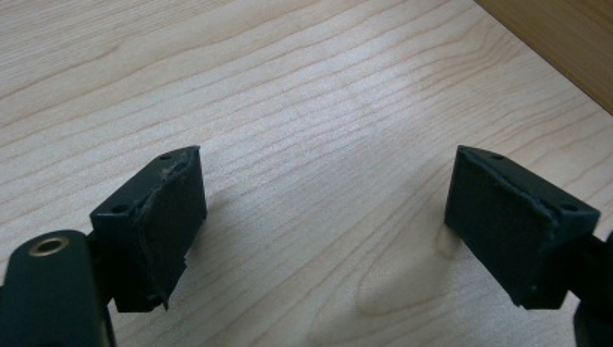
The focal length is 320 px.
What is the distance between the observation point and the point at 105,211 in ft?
0.200

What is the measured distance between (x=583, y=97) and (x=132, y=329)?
0.169 meters

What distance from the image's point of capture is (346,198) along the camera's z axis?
0.103m

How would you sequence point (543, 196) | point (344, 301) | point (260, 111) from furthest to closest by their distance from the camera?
point (260, 111), point (344, 301), point (543, 196)

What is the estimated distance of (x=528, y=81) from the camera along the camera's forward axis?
0.124 m

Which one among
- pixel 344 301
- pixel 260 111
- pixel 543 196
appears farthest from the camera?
pixel 260 111

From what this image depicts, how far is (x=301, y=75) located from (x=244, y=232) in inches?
2.46

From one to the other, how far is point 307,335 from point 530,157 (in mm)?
93

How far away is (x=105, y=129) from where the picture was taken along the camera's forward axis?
11.0 cm

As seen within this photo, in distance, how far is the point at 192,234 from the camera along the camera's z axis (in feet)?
0.284

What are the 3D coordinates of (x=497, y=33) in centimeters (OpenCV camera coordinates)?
(7.9, -5.8, 13.4)

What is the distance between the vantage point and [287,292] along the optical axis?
0.090m

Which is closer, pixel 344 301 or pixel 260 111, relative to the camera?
pixel 344 301

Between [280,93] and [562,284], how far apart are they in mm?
96

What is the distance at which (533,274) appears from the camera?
0.066 metres

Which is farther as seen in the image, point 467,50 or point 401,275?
point 467,50

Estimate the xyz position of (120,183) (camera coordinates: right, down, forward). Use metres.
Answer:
(-0.059, 0.003, 0.102)

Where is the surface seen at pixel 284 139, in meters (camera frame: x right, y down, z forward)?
(-0.007, -0.011, 0.111)

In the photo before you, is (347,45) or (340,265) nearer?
(340,265)

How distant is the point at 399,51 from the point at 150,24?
0.102 meters

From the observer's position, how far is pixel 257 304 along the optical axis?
89 millimetres

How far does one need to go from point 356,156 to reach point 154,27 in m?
0.097

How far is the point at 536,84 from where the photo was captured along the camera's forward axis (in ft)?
0.404
